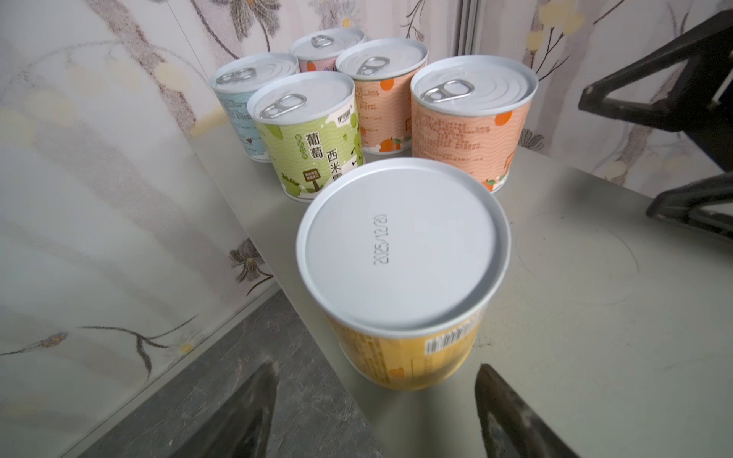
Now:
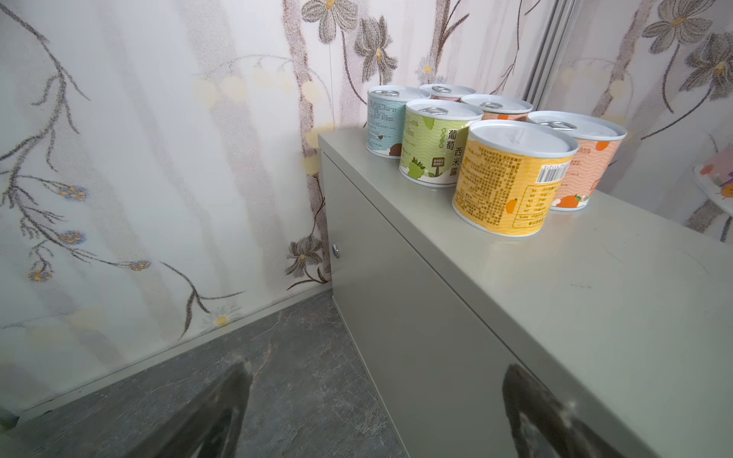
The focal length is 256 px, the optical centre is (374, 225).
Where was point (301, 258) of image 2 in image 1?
[249, 261]
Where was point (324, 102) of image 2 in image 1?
[197, 84]
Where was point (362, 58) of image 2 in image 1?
[226, 8]
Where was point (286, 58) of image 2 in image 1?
[109, 40]
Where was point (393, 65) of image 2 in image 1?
[274, 5]
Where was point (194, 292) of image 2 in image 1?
[139, 337]
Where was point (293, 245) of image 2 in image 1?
[234, 253]
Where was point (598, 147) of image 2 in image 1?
[498, 121]
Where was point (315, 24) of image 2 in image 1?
out of view
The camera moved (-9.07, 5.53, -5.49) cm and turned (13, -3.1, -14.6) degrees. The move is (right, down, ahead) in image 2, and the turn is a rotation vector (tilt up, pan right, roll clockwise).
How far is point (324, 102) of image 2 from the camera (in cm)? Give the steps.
In image 1: (197, 84)
Lens distortion: small, but non-square pixels can throw off triangulation
Estimated depth ~ 45.6 cm
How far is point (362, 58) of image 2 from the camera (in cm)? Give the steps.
In image 1: (226, 8)
Lens distortion: small, but non-square pixels can throw off triangulation
Estimated depth ~ 45.6 cm
